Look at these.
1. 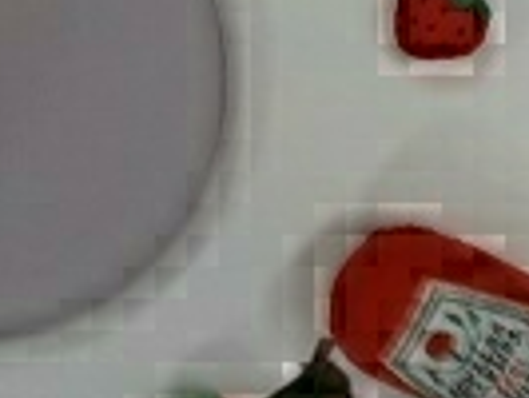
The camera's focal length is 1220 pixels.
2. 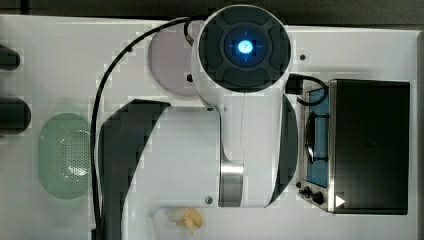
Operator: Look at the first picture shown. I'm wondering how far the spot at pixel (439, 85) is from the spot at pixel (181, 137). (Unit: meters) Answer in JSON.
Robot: {"result_m": 0.128}
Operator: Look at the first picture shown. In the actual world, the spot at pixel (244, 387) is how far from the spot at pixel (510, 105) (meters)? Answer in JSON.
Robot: {"result_m": 0.188}
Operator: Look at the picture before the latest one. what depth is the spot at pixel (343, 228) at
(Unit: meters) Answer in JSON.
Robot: {"result_m": 0.593}
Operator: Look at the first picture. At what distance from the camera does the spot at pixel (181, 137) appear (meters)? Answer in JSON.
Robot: {"result_m": 0.577}
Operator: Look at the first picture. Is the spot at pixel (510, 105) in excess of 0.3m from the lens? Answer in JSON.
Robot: {"result": true}
